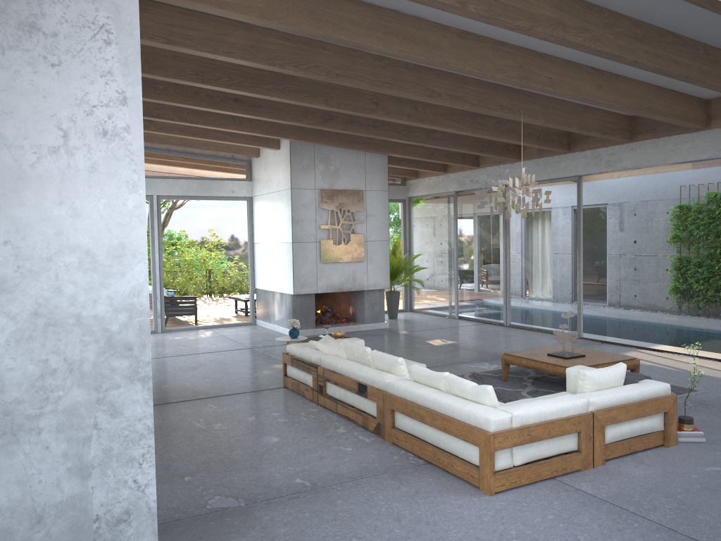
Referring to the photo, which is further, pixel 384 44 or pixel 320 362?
pixel 320 362

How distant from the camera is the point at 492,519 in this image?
383cm

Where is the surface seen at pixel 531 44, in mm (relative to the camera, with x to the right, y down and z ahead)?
(1825, -2412, 6675)

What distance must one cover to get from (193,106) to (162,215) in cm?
415

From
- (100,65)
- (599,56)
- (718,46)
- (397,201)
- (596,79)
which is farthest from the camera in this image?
(397,201)

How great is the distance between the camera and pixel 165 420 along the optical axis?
20.1 ft

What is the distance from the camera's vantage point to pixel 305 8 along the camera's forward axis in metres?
5.52

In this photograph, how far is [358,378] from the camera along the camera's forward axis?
584 cm

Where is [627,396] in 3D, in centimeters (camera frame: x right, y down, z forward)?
(207, 98, 484)

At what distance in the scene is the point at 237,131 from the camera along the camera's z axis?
10110 millimetres

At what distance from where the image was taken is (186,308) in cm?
1251

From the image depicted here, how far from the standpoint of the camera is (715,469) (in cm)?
457

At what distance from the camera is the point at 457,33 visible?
6325 mm

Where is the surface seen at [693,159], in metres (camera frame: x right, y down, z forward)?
(4.56, -1.52, 8.56)

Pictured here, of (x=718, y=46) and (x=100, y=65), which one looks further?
(x=718, y=46)

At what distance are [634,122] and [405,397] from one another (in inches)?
255

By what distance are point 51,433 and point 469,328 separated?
10.4 m

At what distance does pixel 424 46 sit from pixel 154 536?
5189mm

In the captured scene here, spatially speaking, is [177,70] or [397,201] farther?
[397,201]

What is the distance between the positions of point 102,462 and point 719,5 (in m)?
5.08

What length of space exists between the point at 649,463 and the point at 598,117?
5.79 m

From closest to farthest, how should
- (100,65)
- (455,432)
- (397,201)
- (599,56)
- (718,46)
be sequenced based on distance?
(100,65) < (455,432) < (599,56) < (718,46) < (397,201)

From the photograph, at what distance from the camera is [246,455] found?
507 cm
